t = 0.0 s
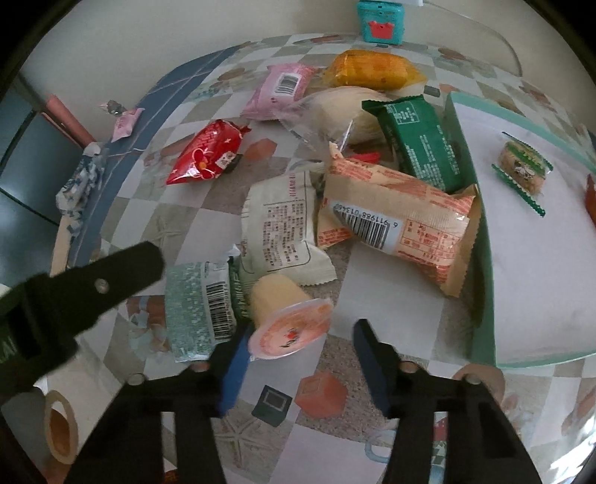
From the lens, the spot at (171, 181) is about 0.15m away.
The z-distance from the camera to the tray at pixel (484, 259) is 0.10m.
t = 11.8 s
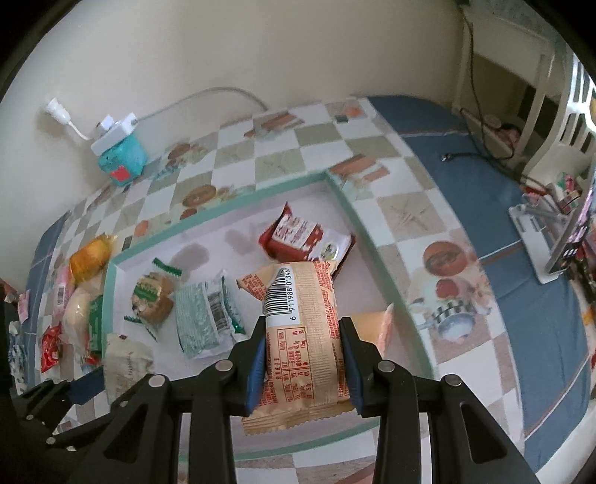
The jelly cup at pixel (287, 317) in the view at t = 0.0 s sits 0.10m from the camera.
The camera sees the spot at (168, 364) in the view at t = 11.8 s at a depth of 0.18m.
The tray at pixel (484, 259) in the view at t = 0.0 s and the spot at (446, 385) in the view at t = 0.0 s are 0.08m apart.
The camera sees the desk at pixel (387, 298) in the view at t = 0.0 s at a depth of 0.13m.
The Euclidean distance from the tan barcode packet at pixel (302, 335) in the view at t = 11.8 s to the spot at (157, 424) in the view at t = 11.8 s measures 0.07m.
